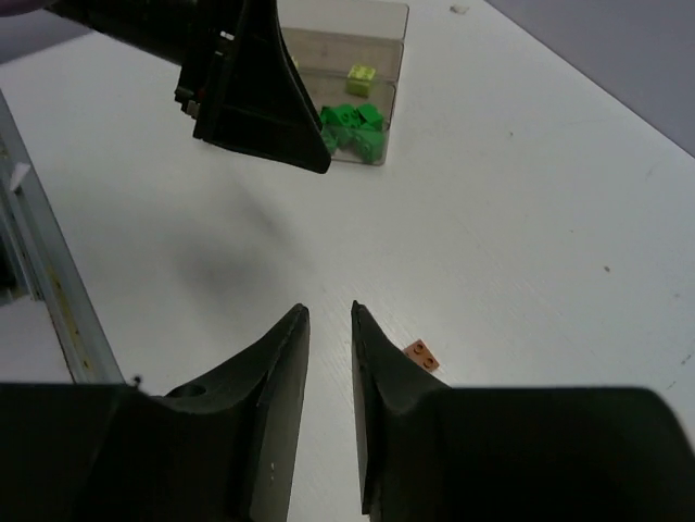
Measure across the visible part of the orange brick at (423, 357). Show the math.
True size ≈ 3.4 cm
Edges: (410, 343), (435, 369)
Size in the image = √((435 − 410)² + (369 − 343)²) = 36 px
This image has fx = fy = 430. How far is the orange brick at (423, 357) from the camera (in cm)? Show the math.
Depth = focal length × true size ÷ size in the image = 430 × 3.4 ÷ 36 = 40.6 cm
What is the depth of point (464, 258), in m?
0.47
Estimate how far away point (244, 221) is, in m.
0.49
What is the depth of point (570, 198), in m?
0.50
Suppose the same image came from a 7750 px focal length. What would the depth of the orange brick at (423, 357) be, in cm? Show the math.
Depth = focal length × true size ÷ size in the image = 7750 × 3.4 ÷ 36 = 731.9 cm
